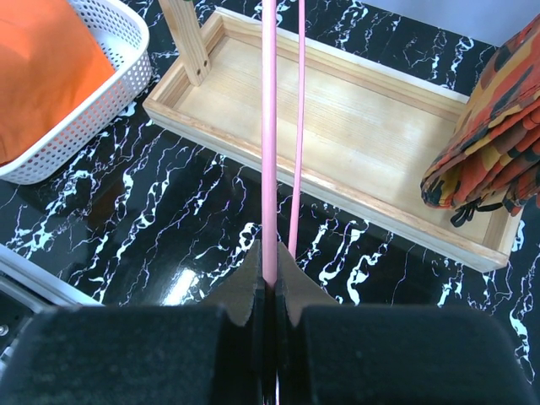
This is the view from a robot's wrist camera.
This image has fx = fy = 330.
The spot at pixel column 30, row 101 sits 47.6 cm from the camera.
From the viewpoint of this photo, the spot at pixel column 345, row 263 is 47.2 cm away.
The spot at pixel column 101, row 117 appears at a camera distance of 53.2 cm.
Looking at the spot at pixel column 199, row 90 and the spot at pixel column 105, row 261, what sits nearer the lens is the spot at pixel column 105, row 261.
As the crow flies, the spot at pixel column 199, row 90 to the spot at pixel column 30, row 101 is 25.1 cm.
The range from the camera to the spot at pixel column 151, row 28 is 64.1 cm.
